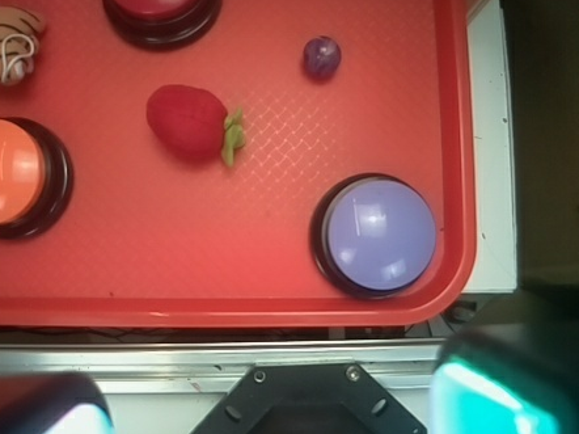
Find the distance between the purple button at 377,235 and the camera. 25.7 cm
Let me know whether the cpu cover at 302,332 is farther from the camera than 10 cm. I can't spot any cpu cover.
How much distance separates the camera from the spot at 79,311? 26.2 cm
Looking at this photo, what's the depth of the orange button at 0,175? 24.2 cm
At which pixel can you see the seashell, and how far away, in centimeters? I don't see any seashell in this image.
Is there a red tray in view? yep
